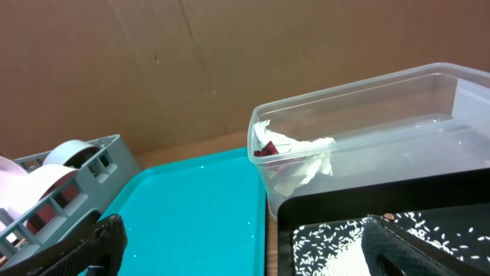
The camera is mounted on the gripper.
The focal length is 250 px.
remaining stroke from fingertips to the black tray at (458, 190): 0.152 m.
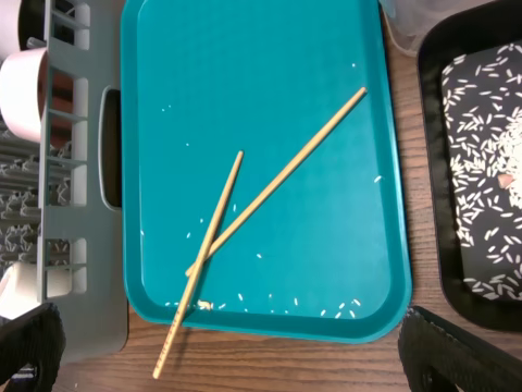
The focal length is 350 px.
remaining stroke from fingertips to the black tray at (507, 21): 0.165 m.
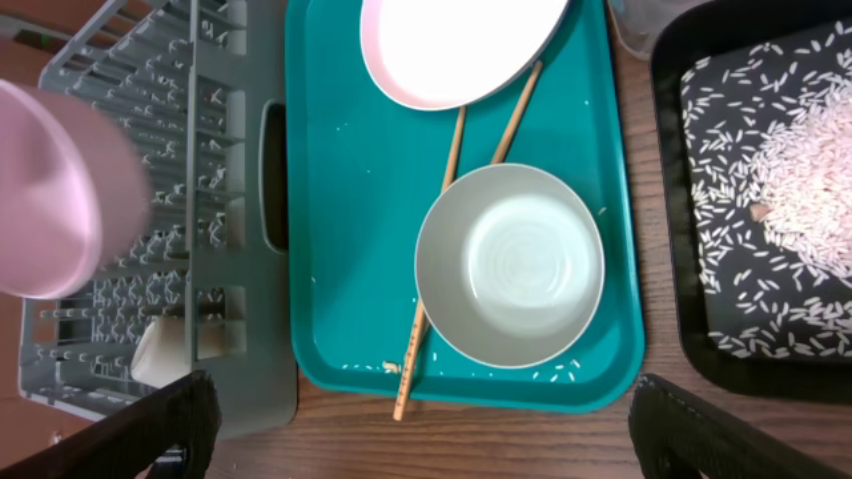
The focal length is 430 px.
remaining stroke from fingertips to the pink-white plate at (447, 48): 0.297 m.
